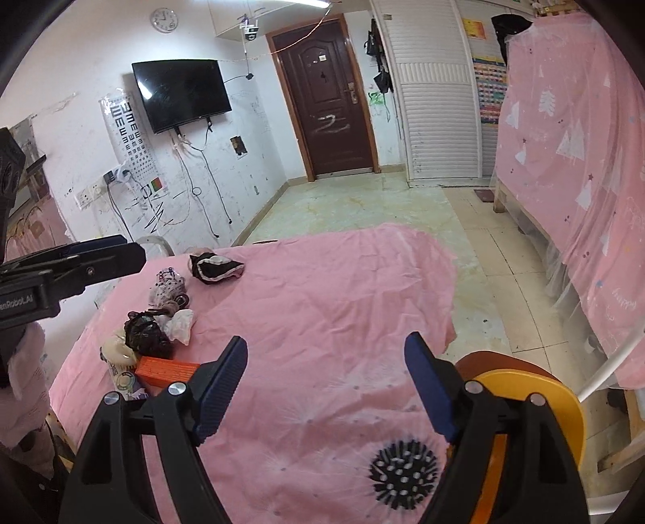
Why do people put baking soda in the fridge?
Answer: It helps absorb unpleasant smells.
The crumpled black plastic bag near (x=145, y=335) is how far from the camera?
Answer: around 0.20 metres
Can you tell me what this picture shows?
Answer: It shows a room with a pink cloth-covered table holding a few small items, a wall-mounted TV, a dark brown door and pink curtains on the right, with dark gripper parts in the foreground.
